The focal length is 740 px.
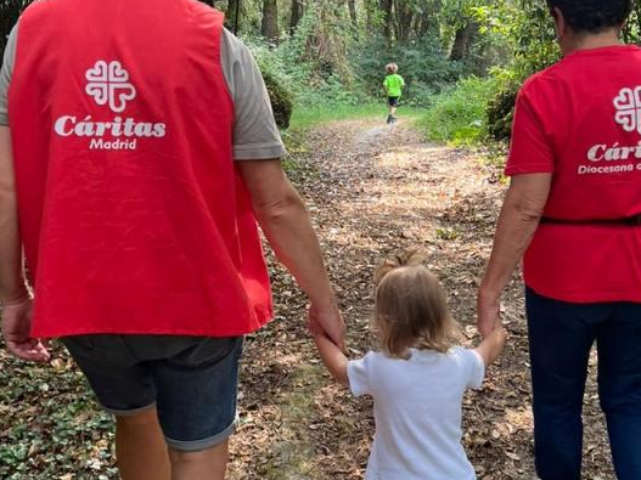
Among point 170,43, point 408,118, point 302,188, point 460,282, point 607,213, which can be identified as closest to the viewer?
point 170,43

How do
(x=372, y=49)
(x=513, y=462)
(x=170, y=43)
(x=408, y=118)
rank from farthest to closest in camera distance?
(x=372, y=49) > (x=408, y=118) > (x=513, y=462) > (x=170, y=43)

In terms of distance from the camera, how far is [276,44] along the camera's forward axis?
2006 centimetres

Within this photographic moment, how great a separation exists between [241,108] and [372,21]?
2917 cm

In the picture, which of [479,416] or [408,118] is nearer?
[479,416]

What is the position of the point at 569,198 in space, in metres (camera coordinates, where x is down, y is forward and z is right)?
(-0.14, 2.48, 0.86)

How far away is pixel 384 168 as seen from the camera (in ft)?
36.5

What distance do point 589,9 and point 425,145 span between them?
11.8 meters

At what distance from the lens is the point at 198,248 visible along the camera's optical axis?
2039 mm

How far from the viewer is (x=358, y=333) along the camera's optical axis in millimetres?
5097

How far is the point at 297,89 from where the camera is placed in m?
20.1

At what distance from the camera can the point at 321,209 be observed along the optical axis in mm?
8310

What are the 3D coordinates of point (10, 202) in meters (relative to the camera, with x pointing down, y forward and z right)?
(-0.10, 2.11, -0.85)

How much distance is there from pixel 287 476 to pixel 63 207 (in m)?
2.03

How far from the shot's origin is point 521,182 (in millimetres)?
2475

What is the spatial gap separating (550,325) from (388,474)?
2.66ft

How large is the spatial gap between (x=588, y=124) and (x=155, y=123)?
4.55 ft

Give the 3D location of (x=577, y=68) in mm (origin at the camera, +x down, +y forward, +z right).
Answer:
(-577, 2411, 862)

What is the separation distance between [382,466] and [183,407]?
2.26 ft

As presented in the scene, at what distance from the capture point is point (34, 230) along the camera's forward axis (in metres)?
2.14

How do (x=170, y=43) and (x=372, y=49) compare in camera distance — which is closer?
(x=170, y=43)

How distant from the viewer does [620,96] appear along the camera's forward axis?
7.80 feet

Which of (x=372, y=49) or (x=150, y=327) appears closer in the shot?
(x=150, y=327)
